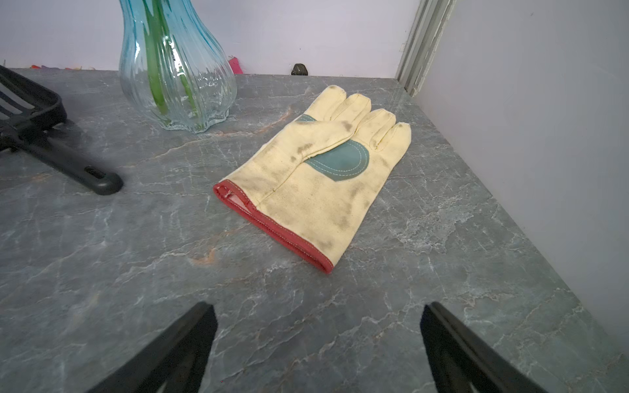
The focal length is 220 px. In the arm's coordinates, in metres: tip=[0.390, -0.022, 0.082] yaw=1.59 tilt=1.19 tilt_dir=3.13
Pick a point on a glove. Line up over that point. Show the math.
Glove: pixel (309, 205)
Spot straight below the gripper: (306, 346)
Error right in the picture ≈ -0.002 m
Error up in the picture ≈ 0.098 m
Picture right, in the arm's axes = (cos(yaw), sin(yaw)) = (cos(1.59), sin(1.59)) = (-0.019, 1.000)
Picture up, in the arm's axes = (-sin(yaw), cos(yaw)) = (-1.000, -0.019)
Move = error right × picture right + error up × picture up = -0.002 × (-0.019, 1.000) + 0.098 × (-1.000, -0.019) = (-0.098, -0.004) m
Goal = tip + move = (0.390, -0.022) + (-0.098, -0.004) = (0.292, -0.026) m
Distance to move = √((-0.098)² + (-0.004)²) = 0.098 m
Lined up already (within 0.02 m)? 0.098 ≥ 0.02, so no
